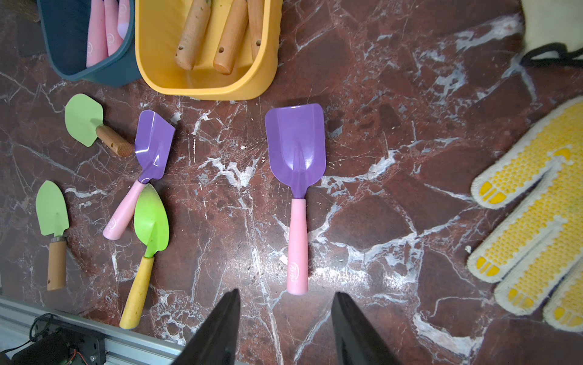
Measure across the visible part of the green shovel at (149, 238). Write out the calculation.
True size ≈ 19.9 cm
Edges: (138, 323), (156, 191)
Apparent size = √((156 - 138)² + (323 - 191)²) = 133 px
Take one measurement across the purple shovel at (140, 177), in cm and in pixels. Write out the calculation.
True size ≈ 18.1 cm
Edges: (124, 229), (160, 116)
Apparent size = √((160 - 124)² + (229 - 116)²) = 119 px
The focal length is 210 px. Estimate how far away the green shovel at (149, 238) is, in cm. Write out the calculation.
Distance from the camera = focal length × true size / apparent size = 210 × 19.9 / 133 = 31.4 cm
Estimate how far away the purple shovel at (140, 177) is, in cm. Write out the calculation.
Distance from the camera = focal length × true size / apparent size = 210 × 18.1 / 119 = 31.9 cm
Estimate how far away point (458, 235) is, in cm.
21.1
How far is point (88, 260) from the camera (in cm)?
38.7
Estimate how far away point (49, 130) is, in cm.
39.6
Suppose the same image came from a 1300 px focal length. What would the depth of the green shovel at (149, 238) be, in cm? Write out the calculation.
Distance from the camera = focal length × true size / apparent size = 1300 × 19.9 / 133 = 194.5 cm
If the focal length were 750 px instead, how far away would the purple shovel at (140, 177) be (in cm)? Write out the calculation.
Distance from the camera = focal length × true size / apparent size = 750 × 18.1 / 119 = 114.1 cm
